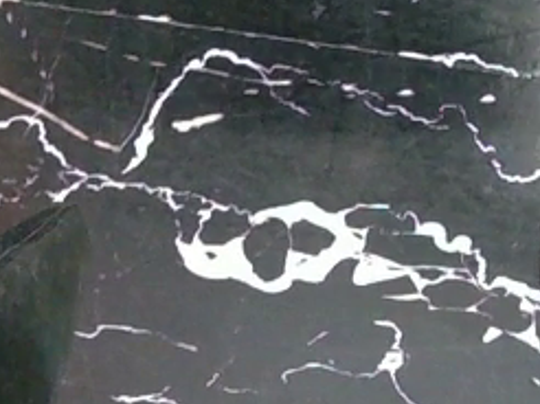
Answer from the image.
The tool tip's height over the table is 4 centimeters.
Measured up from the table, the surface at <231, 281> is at 0 centimeters.
